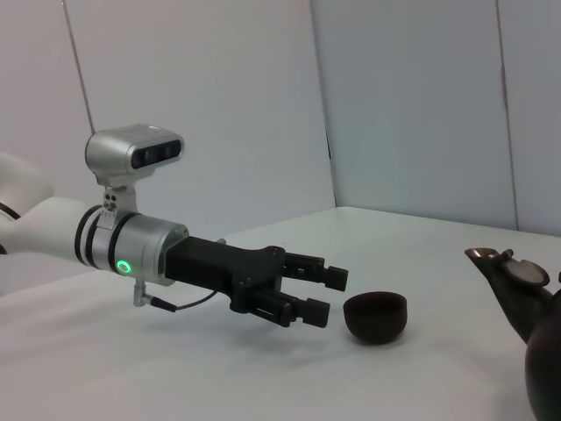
Operator: Can you tell how far the teacup is from the camera? [m]
Robot: 0.424
Operator: Does the teacup fit in 0.07 meters of space side to side?
Robot: yes
